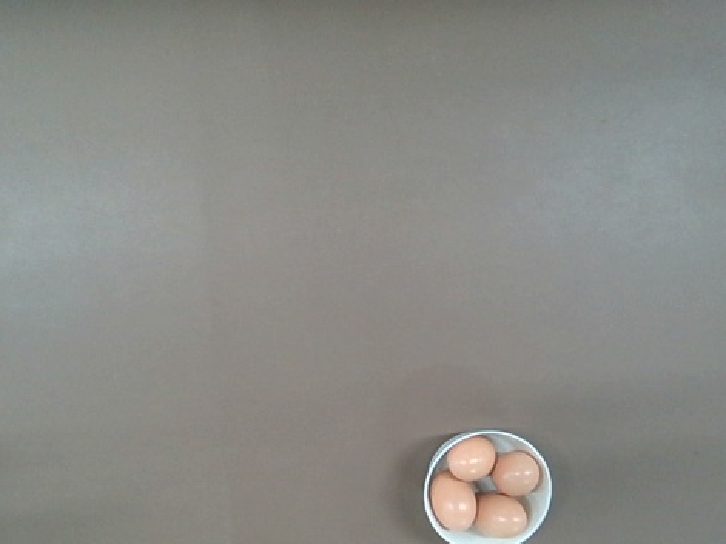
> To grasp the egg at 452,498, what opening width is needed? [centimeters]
4.1 centimeters.
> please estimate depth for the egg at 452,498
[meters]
0.546 meters.
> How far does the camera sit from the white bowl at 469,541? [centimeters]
55.5 centimeters.
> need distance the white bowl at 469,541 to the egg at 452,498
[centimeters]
4.7 centimeters.
